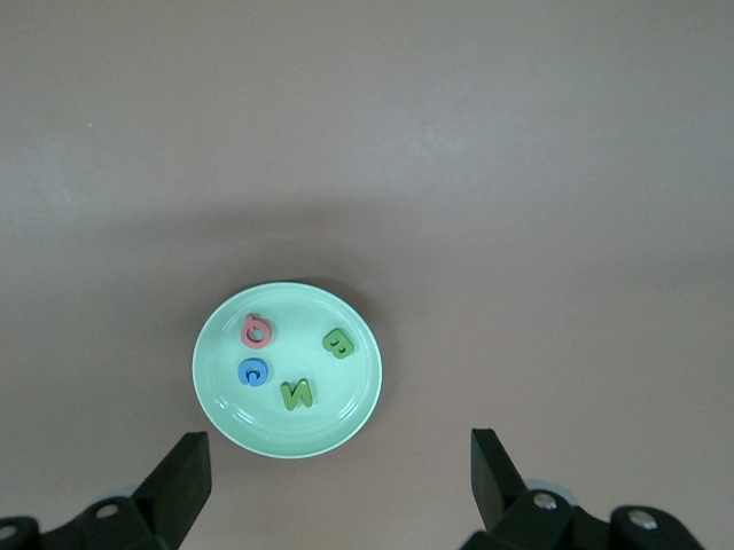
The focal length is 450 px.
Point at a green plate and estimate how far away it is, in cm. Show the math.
Pixel: (276, 417)
Edges: (193, 370), (381, 370)
Apparent size = 381 - 193 = 188 px
Actual size ≈ 19.6 cm
Depth = focal length × actual size / apparent size = 450 × 19.6 / 188 = 46.9 cm
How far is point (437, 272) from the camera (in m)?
0.470
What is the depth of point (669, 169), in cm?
45.1
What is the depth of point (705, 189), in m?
0.455
